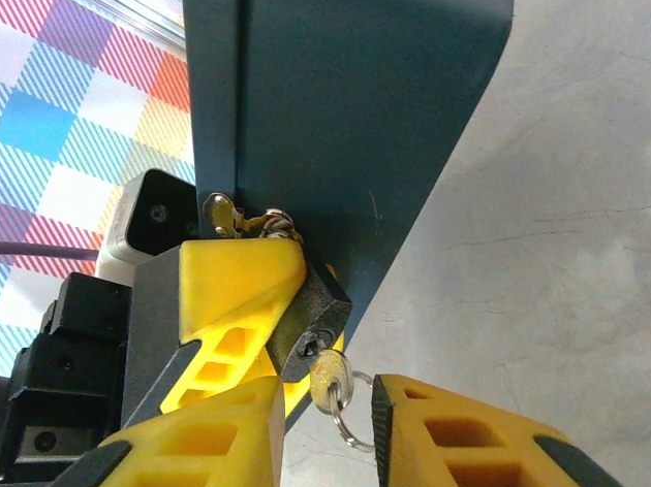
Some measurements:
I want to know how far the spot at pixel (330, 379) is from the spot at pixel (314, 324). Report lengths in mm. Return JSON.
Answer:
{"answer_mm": 16}
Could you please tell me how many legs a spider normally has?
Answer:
A spider normally has eight legs.
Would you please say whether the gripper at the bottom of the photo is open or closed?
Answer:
It is open.
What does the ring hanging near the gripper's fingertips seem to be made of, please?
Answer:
It seems to be made of metal.
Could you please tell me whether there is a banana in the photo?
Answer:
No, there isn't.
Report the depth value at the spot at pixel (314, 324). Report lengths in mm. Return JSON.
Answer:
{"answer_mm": 109}
